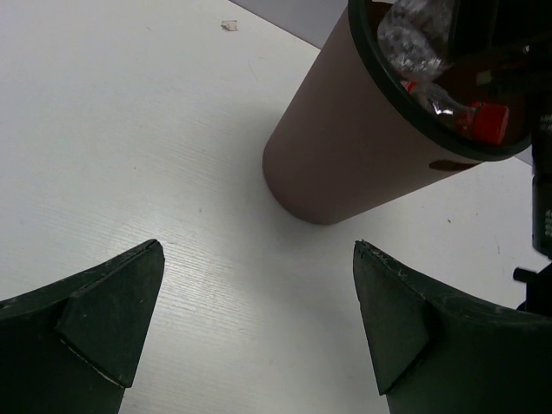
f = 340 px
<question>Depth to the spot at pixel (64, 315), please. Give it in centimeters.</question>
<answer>Roughly 7.8 centimeters.</answer>
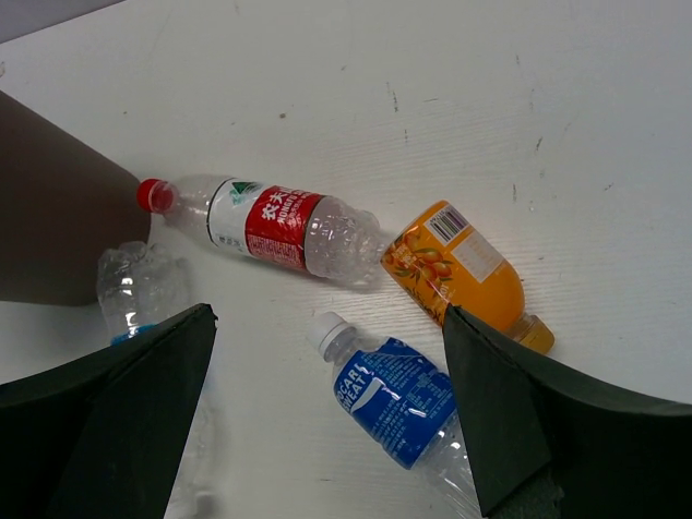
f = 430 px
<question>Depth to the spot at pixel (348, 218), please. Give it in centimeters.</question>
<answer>Roughly 30.8 centimeters.</answer>
